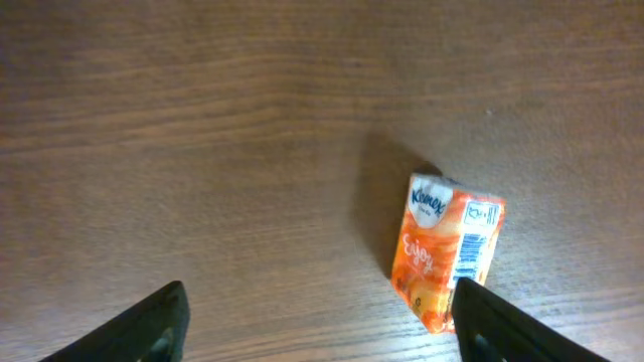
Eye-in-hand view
Input: What is the lateral distance, with direction, from the gripper tips to the orange barcoded pack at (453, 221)? No need to be exact.
Output: Should be 63mm right.
Input: I want to know the distance between the gripper fingertips and the barcode at (468, 259). No need to be exact.
Output: Estimated at 97mm.
